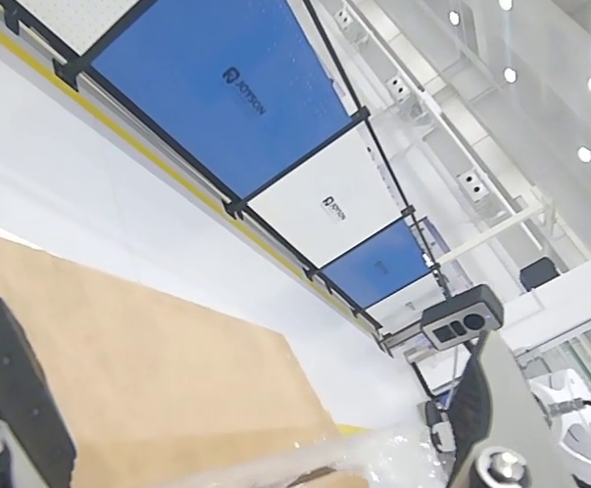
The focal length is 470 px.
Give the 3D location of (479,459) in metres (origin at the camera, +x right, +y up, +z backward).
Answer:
(0.032, -0.037, -0.078)

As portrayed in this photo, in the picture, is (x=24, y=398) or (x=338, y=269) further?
(x=338, y=269)

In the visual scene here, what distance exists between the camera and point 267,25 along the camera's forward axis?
2526 mm

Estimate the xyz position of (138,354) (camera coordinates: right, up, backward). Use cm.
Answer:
(-7.0, -4.9, -20.3)

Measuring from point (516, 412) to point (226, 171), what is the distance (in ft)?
10.31

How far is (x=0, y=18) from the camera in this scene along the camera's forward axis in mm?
2015

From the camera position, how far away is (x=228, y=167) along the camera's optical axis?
3.12 meters

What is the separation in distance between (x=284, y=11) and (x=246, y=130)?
70.0 cm

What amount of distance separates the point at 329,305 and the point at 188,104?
8.155 ft

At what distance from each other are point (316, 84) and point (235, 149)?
607 millimetres

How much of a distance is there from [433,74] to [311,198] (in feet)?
14.39

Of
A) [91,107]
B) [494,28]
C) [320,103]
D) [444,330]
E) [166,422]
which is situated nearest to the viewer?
[166,422]

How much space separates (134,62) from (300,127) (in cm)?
111.5

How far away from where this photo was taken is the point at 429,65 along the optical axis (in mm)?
7093

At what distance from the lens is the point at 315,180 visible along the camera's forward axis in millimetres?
3517

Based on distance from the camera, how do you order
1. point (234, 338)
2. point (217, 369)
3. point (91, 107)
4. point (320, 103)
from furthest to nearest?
point (320, 103) > point (91, 107) > point (234, 338) > point (217, 369)

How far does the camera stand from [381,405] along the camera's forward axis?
167.23 inches

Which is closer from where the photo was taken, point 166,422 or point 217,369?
point 166,422

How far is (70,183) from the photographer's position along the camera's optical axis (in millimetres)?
1794

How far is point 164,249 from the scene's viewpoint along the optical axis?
2.17 meters

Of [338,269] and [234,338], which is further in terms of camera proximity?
[338,269]

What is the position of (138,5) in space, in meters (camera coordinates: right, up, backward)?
(-0.715, 1.085, -2.205)

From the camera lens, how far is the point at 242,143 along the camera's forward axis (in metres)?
3.03
